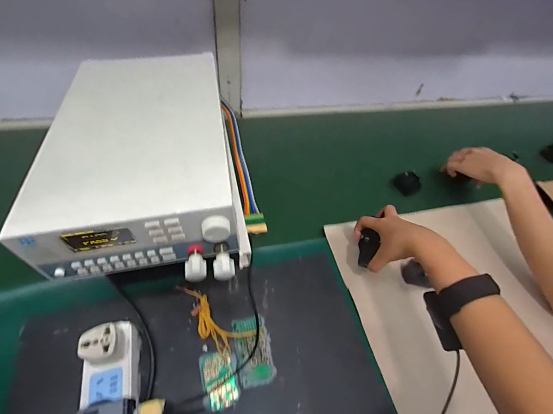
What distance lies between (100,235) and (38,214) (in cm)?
7.4

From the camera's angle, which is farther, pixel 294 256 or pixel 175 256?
pixel 294 256

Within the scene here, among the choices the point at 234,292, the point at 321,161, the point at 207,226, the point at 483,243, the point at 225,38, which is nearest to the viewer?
the point at 207,226

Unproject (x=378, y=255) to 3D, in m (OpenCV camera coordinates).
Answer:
(0.151, 0.071, 0.432)

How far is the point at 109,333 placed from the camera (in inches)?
13.67

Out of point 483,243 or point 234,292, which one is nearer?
point 234,292

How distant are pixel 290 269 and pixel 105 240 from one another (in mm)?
272

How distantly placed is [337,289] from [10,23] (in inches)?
56.58

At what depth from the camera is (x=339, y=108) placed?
0.809m

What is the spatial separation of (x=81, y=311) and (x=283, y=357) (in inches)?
11.20

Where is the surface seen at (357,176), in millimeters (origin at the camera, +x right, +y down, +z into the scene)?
(216, -82, 784)

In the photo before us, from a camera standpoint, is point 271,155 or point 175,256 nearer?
point 175,256

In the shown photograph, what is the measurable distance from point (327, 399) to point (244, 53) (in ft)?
2.222

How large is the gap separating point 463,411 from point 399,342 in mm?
102

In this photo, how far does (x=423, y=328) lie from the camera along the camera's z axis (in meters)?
0.425

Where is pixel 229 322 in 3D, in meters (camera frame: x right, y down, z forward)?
(-0.067, 0.165, 0.425)

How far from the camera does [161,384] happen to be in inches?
14.57

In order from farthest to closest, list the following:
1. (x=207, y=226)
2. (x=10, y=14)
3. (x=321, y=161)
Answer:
(x=10, y=14)
(x=321, y=161)
(x=207, y=226)

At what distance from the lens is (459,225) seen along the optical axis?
58.8cm

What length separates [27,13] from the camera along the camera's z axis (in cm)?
108.5

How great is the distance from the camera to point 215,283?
1.512 ft

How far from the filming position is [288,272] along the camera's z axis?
47.8 cm

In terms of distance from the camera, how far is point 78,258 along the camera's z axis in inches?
12.54
